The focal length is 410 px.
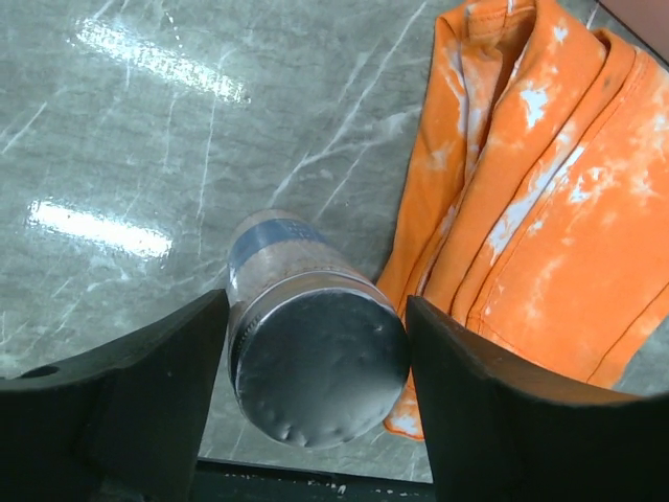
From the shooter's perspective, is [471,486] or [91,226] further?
[91,226]

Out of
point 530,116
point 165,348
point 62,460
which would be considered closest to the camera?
point 62,460

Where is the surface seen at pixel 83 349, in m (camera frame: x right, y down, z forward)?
(-0.155, 0.060, 0.251)

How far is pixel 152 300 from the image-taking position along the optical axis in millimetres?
254

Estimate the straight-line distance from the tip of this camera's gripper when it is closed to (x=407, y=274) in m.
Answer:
0.135

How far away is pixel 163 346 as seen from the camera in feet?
0.307

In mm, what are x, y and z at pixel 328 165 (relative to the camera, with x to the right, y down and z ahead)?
(-3, -56, 261)

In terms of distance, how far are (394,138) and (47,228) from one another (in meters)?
0.215

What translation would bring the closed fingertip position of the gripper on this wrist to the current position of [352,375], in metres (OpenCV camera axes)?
(0.012, 0.021, -0.021)

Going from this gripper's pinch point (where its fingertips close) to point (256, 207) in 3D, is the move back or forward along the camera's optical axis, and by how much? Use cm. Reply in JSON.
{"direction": "forward", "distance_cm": 10.7}

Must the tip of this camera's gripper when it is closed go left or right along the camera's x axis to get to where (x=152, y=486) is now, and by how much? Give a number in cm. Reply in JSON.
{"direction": "left", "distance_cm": 3.4}

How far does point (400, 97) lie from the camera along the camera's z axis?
10.34 inches

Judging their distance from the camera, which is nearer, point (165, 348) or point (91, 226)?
point (165, 348)

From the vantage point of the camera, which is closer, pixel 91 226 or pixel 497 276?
pixel 91 226

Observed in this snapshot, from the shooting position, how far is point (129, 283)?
248mm

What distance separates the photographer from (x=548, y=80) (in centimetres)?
22.5

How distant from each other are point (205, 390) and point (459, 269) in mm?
178

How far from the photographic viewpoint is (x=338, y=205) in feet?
0.884

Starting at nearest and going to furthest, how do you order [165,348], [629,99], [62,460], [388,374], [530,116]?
[62,460] < [165,348] < [388,374] < [530,116] < [629,99]

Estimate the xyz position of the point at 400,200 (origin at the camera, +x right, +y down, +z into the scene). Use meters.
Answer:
(0.046, -0.036, 0.279)

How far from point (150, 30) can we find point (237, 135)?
0.070 meters

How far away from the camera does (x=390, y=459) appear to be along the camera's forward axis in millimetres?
333

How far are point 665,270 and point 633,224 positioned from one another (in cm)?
4.6

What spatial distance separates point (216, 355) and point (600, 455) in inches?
4.45

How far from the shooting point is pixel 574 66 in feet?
0.756

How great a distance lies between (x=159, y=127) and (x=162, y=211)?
0.159ft

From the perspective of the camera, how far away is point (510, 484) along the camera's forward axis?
67 millimetres
